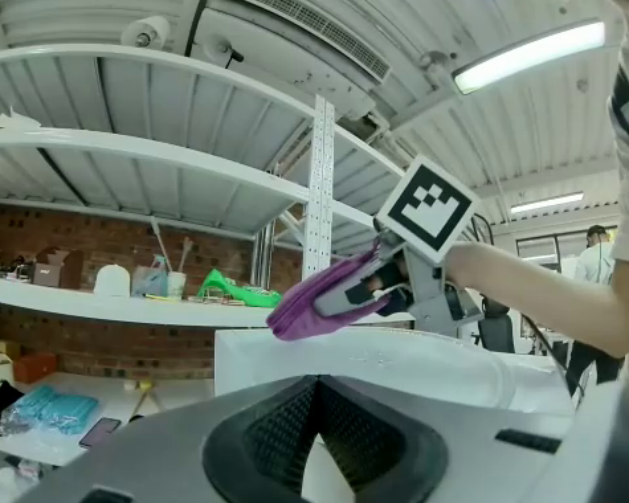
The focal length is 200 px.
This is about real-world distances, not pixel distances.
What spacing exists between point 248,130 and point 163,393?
1303mm

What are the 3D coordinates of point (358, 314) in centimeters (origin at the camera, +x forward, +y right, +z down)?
(22.0, 5.1, 7.2)

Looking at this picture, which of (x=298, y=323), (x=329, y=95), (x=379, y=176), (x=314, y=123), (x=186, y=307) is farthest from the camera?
(x=329, y=95)

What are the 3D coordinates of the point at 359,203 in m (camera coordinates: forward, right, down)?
(1.613, 0.364, -0.400)

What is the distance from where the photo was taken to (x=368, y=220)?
883 mm

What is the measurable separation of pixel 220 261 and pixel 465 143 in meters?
2.812

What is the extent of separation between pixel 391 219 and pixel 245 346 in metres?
0.244

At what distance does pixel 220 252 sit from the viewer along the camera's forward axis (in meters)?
1.105

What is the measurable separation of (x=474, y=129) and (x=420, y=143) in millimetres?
638

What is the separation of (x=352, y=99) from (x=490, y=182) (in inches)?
102.27

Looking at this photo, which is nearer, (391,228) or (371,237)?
(391,228)

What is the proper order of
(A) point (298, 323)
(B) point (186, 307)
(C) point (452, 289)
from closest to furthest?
(C) point (452, 289)
(A) point (298, 323)
(B) point (186, 307)

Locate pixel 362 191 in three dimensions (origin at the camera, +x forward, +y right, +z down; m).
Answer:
(1.429, 0.343, -0.443)

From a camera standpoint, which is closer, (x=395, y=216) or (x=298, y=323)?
(x=395, y=216)

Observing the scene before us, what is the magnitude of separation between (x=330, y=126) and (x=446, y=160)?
2.270 m

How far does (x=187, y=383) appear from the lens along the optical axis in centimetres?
80.0

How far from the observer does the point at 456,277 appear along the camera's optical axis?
172mm

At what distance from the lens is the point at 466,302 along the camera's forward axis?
173mm

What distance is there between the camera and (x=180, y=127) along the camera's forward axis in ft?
2.790

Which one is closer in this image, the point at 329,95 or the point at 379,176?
the point at 379,176

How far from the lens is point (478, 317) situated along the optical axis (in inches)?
6.29

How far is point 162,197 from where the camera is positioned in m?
0.741

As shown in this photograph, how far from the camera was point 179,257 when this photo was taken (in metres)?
0.973
